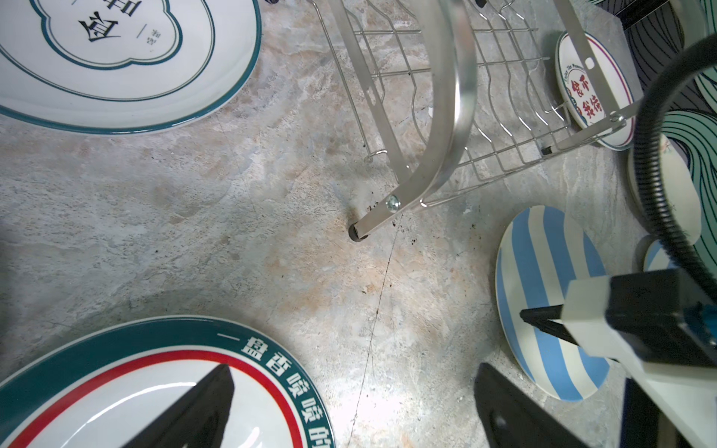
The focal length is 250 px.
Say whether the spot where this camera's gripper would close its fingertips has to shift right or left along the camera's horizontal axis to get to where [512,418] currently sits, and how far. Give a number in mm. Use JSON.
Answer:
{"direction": "right", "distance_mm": 47}

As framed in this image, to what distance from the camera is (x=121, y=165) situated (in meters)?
0.171

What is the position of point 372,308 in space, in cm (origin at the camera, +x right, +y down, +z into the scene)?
(1.6, 6.3, 21.6)

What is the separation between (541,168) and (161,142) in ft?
1.395

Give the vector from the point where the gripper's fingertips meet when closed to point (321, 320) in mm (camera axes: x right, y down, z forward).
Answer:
(-25, 16, 105)

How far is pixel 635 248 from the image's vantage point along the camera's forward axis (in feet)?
1.275

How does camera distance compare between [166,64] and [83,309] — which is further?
[166,64]

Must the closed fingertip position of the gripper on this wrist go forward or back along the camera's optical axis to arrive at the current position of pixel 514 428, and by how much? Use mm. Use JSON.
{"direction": "back", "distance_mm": 22}

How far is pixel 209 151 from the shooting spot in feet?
0.634

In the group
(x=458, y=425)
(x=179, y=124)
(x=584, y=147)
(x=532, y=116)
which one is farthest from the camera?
(x=584, y=147)

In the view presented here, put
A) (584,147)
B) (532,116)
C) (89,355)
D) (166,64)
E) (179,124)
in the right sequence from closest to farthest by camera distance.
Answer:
(89,355) → (179,124) → (166,64) → (532,116) → (584,147)

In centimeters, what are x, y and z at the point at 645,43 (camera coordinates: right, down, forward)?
(65.1, -39.0, 56.3)

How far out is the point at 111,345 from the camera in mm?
138

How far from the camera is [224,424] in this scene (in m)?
0.086

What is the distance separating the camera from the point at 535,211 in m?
0.307

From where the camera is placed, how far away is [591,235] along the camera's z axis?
1.159ft

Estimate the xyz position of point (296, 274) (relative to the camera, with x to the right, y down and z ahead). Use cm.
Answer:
(-4.5, 3.3, 19.9)

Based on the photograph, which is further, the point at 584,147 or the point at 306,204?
the point at 584,147

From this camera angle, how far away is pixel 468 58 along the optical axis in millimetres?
89

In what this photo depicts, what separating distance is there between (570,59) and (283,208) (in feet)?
1.734

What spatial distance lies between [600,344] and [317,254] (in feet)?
0.584

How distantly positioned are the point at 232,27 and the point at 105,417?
267mm

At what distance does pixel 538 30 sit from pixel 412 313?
1.594ft

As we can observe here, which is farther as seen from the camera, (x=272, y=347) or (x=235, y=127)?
(x=235, y=127)

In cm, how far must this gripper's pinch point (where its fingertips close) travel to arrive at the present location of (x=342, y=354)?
11.4

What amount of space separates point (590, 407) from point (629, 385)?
0.197m

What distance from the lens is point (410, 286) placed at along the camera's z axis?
23.3 centimetres
